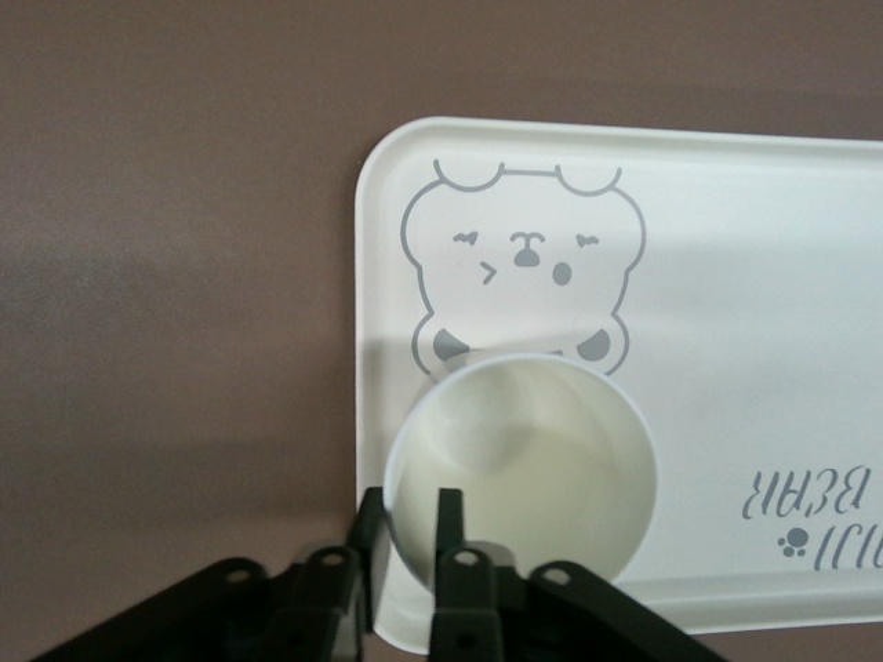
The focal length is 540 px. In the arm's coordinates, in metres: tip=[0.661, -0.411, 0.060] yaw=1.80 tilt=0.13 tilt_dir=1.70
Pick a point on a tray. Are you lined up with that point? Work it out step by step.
Tray: pixel (704, 265)
Going straight down, the gripper lands at: (412, 539)
Gap right in the image ~ 0.131 m
Gap up in the image ~ 0.083 m
Image right, in the arm's axes = (cos(yaw), sin(yaw)) = (cos(1.80), sin(1.80)) = (-0.227, 0.974)
Image up, in the arm's axes = (-sin(yaw), cos(yaw)) = (-0.974, -0.227)
Move = gap right * image right + gap up * image up = 0.131 * (-0.227, 0.974) + 0.083 * (-0.974, -0.227) = (-0.111, 0.109) m
New position = tip + move = (0.661, -0.411) + (-0.111, 0.109) = (0.550, -0.302) m
Distance to move = sqrt((-0.111)**2 + 0.109**2) = 0.156 m
Lined up (within 0.02 m)? 0.156 >= 0.02, so no
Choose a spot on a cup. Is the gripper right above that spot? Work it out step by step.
Cup: pixel (541, 440)
Going straight down, the gripper lands at: (412, 539)
Gap right in the image ~ 0.056 m
Gap up in the image ~ 0.014 m
Image right, in the arm's axes = (cos(yaw), sin(yaw)) = (cos(1.80), sin(1.80)) = (-0.227, 0.974)
Image up, in the arm's axes = (-sin(yaw), cos(yaw)) = (-0.974, -0.227)
Move = gap right * image right + gap up * image up = 0.056 * (-0.227, 0.974) + 0.014 * (-0.974, -0.227) = (-0.026, 0.051) m
New position = tip + move = (0.661, -0.411) + (-0.026, 0.051) = (0.635, -0.360) m
Distance to move = sqrt((-0.026)**2 + 0.051**2) = 0.057 m
Lined up (within 0.02 m)? 0.057 >= 0.02, so no
